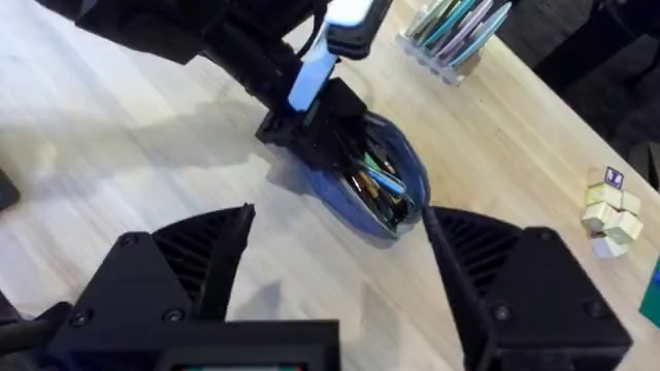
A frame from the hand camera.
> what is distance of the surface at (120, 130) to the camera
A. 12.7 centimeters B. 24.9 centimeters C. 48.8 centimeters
C.
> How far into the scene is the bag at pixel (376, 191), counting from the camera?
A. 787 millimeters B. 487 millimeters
B.
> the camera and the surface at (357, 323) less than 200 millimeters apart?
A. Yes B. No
B.
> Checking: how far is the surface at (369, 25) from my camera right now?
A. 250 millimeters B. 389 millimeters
A.
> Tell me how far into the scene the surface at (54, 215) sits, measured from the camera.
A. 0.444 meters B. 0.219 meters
A.
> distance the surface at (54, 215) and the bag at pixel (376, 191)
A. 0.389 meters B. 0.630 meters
A.
